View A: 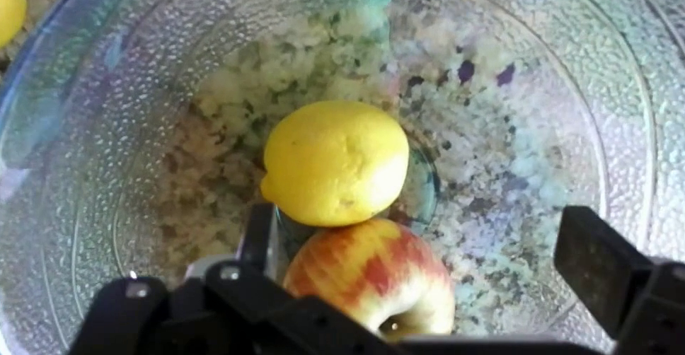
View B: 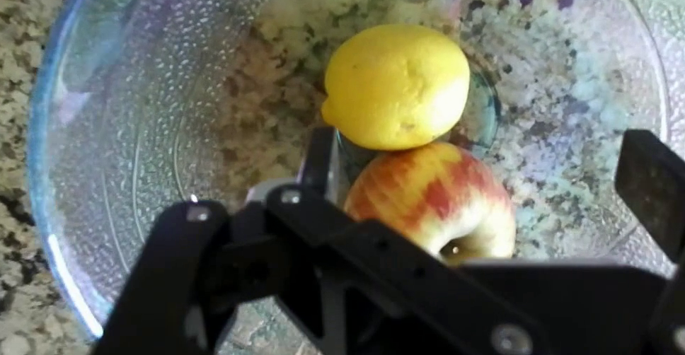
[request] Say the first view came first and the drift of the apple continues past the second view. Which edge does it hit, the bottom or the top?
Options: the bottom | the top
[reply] the top
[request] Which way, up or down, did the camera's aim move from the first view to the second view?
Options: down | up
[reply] down
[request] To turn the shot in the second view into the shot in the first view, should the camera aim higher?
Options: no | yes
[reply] yes
